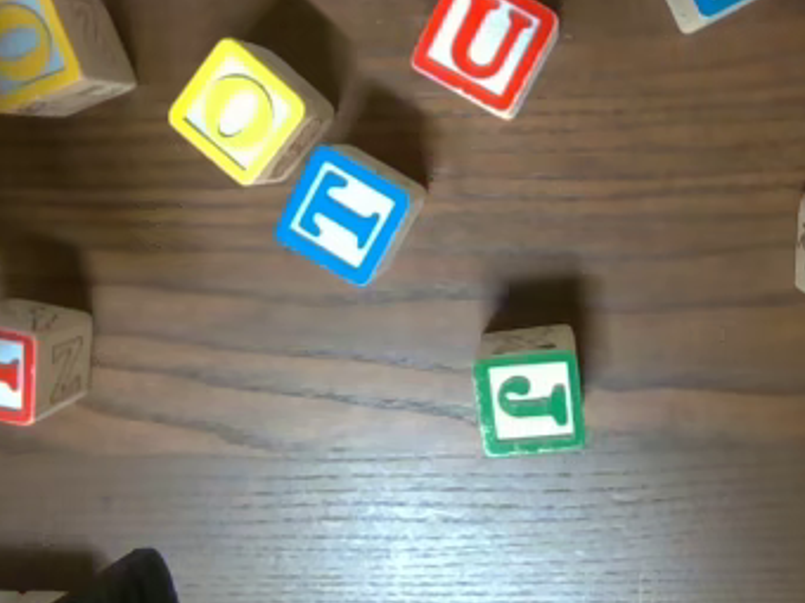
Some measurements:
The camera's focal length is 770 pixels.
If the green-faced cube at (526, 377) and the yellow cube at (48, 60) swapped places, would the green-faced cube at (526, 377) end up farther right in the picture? no
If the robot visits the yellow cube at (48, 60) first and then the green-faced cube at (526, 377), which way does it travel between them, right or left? right
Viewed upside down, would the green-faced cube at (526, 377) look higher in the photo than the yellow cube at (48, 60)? yes
